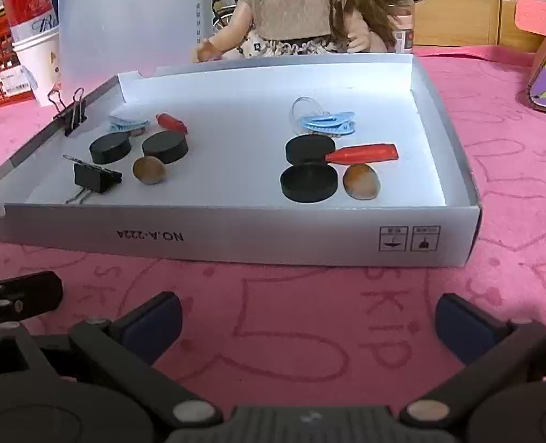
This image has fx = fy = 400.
Operator: Which object, the spot at x=47, y=128 or the shallow white box lid at x=231, y=228, has more distance to the camera?
Robot: The spot at x=47, y=128.
Operator: Find the distance between the spot at x=536, y=301 and the camera.
Robot: ~15.1 cm.
Operator: Which lies at a shorter distance from the camera: the spot at x=540, y=151 or the spot at x=41, y=231?
Robot: The spot at x=41, y=231.
